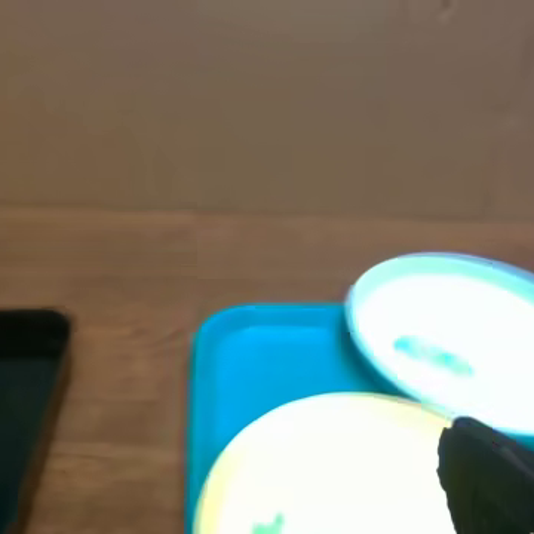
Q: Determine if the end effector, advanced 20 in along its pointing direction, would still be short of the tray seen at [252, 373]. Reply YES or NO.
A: NO
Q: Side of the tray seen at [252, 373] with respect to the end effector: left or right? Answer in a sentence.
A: Relative to the gripper, the tray seen at [252, 373] is on the right.
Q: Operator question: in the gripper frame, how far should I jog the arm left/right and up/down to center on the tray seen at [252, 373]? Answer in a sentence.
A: To center the tray seen at [252, 373] on the tool axis, the gripper moves 1.3 in to the right and 5.9 in down.
